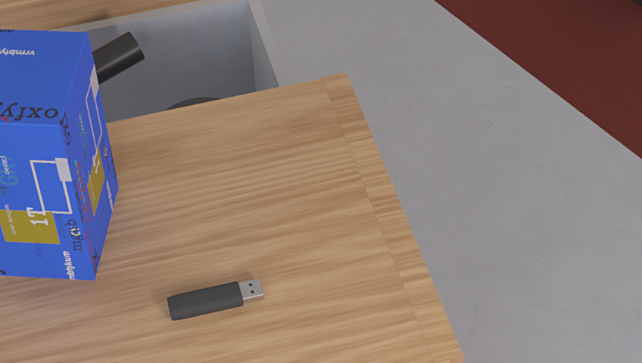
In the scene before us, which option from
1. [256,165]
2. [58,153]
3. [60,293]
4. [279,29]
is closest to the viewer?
[58,153]

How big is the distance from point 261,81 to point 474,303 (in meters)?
0.302

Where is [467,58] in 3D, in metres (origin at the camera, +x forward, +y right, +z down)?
(1.483, 0.145, -0.122)

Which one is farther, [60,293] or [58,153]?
[60,293]

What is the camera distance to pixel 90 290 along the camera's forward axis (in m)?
0.839

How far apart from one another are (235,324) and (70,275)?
99mm

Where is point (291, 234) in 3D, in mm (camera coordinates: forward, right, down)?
(862, -17, 30)

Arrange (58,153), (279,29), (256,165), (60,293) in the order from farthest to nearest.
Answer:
(279,29), (256,165), (60,293), (58,153)

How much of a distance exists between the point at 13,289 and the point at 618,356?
22.67 inches

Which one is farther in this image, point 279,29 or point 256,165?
point 279,29

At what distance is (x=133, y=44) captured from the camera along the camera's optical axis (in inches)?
39.94

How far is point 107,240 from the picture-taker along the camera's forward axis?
2.832 feet

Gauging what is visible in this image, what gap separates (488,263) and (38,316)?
0.563 m

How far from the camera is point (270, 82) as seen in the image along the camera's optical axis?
1054 millimetres

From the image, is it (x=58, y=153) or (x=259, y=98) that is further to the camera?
(x=259, y=98)

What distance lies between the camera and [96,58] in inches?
39.79

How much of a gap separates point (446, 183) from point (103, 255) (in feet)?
1.862

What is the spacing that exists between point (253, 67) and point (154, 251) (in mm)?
302

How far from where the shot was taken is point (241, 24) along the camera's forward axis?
1.095 meters

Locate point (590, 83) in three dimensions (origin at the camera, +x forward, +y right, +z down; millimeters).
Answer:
(2753, 496, -180)

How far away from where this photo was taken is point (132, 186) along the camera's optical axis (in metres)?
0.892

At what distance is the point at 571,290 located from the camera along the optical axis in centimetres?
127.9

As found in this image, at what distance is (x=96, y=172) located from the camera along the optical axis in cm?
83.5
